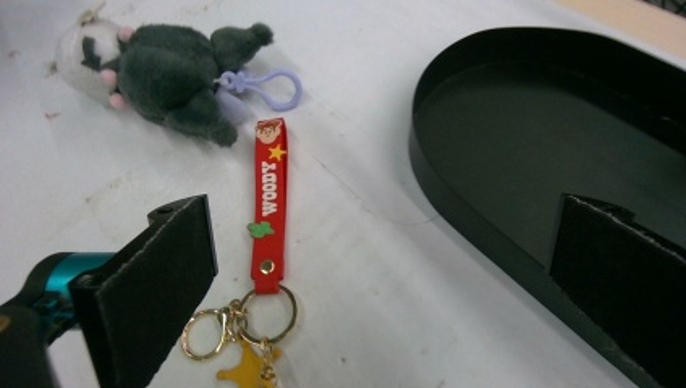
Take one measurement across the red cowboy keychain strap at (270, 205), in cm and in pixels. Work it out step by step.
Actual size ~ 1.6 cm
Opposite edges: (257, 205), (286, 206)
Size in the image = sqrt((286 - 257)**2 + (206 - 205)**2) = 29 px
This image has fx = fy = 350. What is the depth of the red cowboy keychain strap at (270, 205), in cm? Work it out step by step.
Depth = focal length * actual size / size in the image = 350 * 1.6 / 29 = 19.3 cm
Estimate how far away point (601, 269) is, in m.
0.079
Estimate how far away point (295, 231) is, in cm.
19.7
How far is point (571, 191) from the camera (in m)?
0.198
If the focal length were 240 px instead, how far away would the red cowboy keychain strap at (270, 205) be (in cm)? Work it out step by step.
Depth = focal length * actual size / size in the image = 240 * 1.6 / 29 = 13.2 cm
